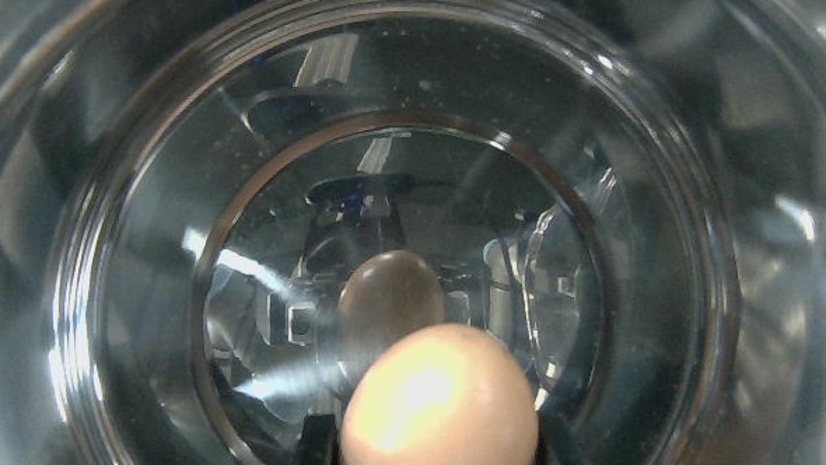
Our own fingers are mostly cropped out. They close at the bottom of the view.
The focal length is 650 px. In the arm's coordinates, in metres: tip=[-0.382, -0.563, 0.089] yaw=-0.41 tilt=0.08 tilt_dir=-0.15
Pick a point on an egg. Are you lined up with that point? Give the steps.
Egg: pixel (438, 427)
Where the gripper would land: (431, 451)
Offset right in the picture ≈ -0.004 m
Offset up in the picture ≈ 0.018 m
Picture right, in the arm's axes = (cos(yaw), sin(yaw)) = (cos(-0.41), sin(-0.41)) = (0.917, -0.399)
Picture up, in the arm's axes = (-sin(yaw), cos(yaw)) = (0.399, 0.917)
Move = offset right · picture right + offset up · picture up = -0.004 · (0.917, -0.399) + 0.018 · (0.399, 0.917) = (0.004, 0.018) m
Goal = tip + move = (-0.382, -0.563) + (0.004, 0.018) = (-0.378, -0.545) m
Distance to move = √(0.004² + 0.018²) = 0.018 m
Lined up (within 0.02 m)? 0.018 < 0.02, so yes
